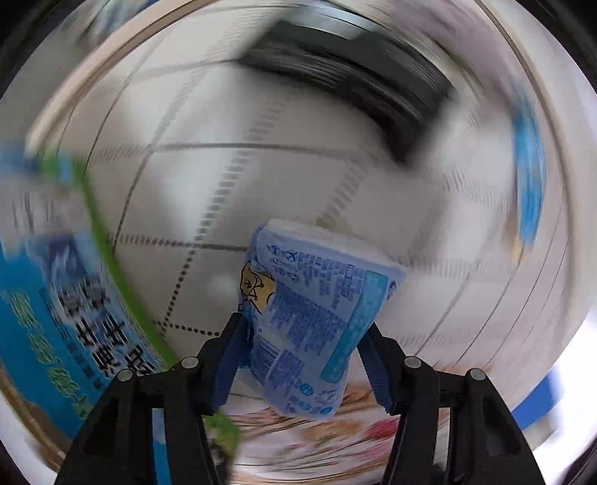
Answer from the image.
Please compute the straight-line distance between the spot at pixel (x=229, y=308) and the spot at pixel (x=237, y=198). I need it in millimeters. About 64 millimeters, straight-line.
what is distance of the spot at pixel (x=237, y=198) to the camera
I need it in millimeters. About 120 millimeters.
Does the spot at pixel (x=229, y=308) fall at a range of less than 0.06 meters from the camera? No
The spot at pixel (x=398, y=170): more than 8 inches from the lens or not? No
